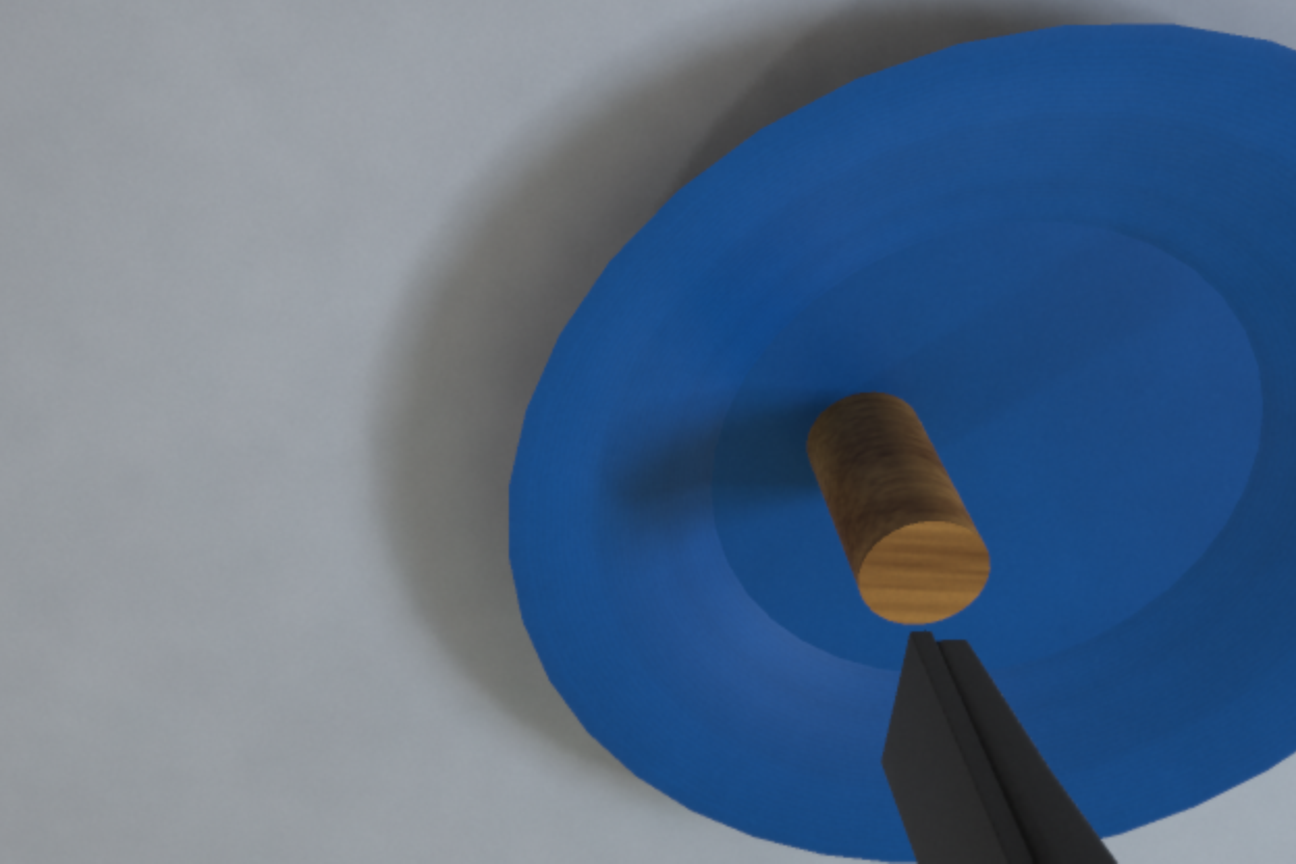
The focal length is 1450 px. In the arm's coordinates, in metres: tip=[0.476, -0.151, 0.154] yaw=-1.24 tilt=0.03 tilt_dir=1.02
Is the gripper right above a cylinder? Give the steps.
Cylinder: pixel (896, 509)
Where the gripper would land: (437, 156)
Offset right in the picture ≈ 0.073 m
Offset up in the picture ≈ -0.044 m
Picture right, in the arm's axes = (cos(yaw), sin(yaw)) = (cos(-1.24), sin(-1.24)) = (0.325, -0.946)
Picture up, in the arm's axes = (-sin(yaw), cos(yaw)) = (0.946, 0.325)
Move = offset right · picture right + offset up · picture up = 0.073 · (0.325, -0.946) + (-0.044) · (0.946, 0.325) = (-0.018, -0.083) m
New position = tip + move = (0.476, -0.151) + (-0.018, -0.083) = (0.458, -0.234) m
Distance to move = √((-0.018)² + (-0.083)²) = 0.085 m
Lined up (within 0.02 m)? 0.085 ≥ 0.02, so no
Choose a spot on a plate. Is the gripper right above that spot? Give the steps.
Plate: pixel (1051, 374)
Where the gripper would land: (437, 156)
Offset right in the picture ≈ 0.108 m
Offset up in the picture ≈ -0.039 m
Picture right, in the arm's axes = (cos(yaw), sin(yaw)) = (cos(-1.24), sin(-1.24)) = (0.325, -0.946)
Picture up, in the arm's axes = (-sin(yaw), cos(yaw)) = (0.946, 0.325)
Move = offset right · picture right + offset up · picture up = 0.108 · (0.325, -0.946) + (-0.039) · (0.946, 0.325) = (-0.002, -0.115) m
New position = tip + move = (0.476, -0.151) + (-0.002, -0.115) = (0.474, -0.266) m
Distance to move = √((-0.002)² + (-0.115)²) = 0.115 m
Lined up (within 0.02 m)? 0.115 ≥ 0.02, so no
